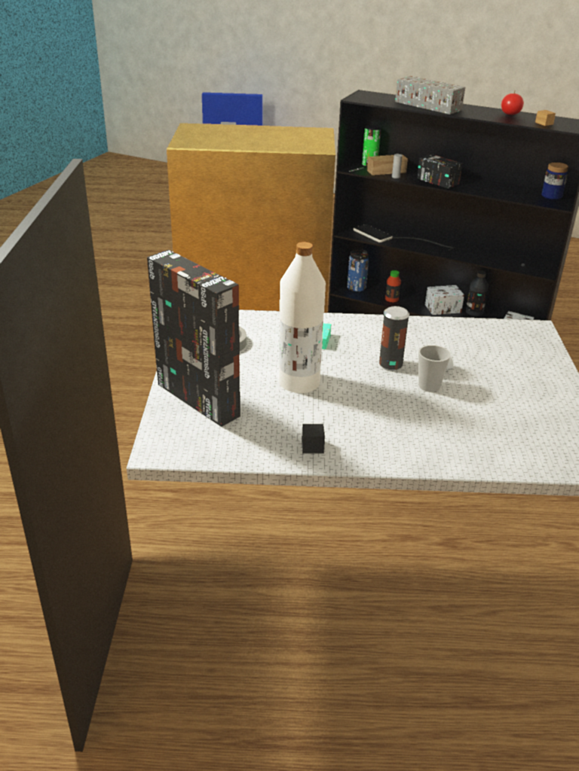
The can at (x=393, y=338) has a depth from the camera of 164 centimetres.
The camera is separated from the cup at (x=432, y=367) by 158 centimetres.
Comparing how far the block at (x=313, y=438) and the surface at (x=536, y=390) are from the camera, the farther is the surface at (x=536, y=390).
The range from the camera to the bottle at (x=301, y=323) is 152 centimetres.
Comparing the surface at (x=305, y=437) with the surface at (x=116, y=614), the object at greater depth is the surface at (x=116, y=614).
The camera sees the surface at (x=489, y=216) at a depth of 268 centimetres.
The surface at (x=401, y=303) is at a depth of 287 centimetres.
